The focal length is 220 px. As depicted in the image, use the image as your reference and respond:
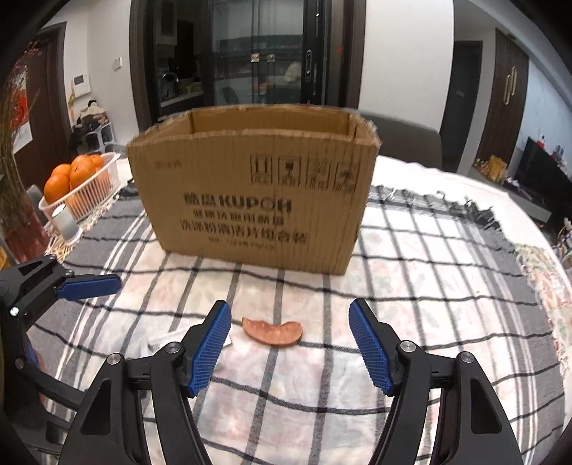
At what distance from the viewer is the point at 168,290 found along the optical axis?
0.722 feet

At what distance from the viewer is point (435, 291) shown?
22.4 centimetres

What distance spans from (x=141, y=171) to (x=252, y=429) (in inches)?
9.96

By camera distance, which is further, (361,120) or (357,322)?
(361,120)

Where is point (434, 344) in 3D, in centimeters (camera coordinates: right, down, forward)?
(15.1, 10.2, 17.6)

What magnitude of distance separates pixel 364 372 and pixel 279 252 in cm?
14.5

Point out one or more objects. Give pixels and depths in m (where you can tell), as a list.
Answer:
- grey chair (403,142): 0.546 m
- small white cylinder (65,221)

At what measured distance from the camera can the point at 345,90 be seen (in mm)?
1090

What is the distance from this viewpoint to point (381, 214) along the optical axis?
0.334 metres

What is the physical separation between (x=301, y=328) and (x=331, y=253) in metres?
0.079

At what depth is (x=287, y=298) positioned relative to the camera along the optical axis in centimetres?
22.1

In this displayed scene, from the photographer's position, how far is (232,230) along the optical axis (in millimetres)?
214

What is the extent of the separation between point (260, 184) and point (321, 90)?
1.372 metres

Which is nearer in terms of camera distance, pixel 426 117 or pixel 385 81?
pixel 385 81

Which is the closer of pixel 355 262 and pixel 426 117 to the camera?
pixel 355 262

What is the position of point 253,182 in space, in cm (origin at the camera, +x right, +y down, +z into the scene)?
(-2.9, -5.1, 17.2)

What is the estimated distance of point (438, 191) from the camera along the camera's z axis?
41.8cm

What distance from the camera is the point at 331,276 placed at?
241 mm
